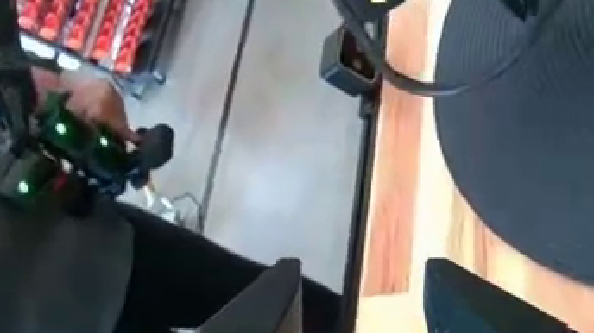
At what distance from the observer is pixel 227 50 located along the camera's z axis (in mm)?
2883

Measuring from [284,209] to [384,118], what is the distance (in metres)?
1.469

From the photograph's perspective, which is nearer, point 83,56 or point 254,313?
point 254,313

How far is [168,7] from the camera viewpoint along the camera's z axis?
11.798 ft

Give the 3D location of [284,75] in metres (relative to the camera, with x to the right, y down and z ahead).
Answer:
(-0.050, -0.370, 2.306)

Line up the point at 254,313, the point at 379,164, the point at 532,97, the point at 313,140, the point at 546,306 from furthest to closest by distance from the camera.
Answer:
the point at 313,140, the point at 379,164, the point at 532,97, the point at 546,306, the point at 254,313

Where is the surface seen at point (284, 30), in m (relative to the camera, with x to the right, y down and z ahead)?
(-0.053, -0.586, 2.454)

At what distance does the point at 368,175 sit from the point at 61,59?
3299mm

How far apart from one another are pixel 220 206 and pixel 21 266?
5.853 feet

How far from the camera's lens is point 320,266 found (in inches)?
65.46

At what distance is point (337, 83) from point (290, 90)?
1.736m

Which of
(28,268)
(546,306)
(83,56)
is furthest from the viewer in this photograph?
(83,56)

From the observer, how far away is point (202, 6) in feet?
11.422

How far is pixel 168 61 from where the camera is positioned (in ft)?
11.925

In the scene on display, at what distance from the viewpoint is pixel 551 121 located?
34.4cm

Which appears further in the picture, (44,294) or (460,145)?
(44,294)

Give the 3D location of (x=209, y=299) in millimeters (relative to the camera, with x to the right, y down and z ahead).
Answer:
(-116, 179, 753)

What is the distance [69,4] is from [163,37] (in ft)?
1.840

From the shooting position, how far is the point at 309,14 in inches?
91.03

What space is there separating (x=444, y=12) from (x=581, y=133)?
18.6 centimetres

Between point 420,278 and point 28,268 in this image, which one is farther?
point 28,268

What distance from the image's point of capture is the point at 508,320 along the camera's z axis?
7.6 cm

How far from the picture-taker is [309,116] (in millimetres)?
2029
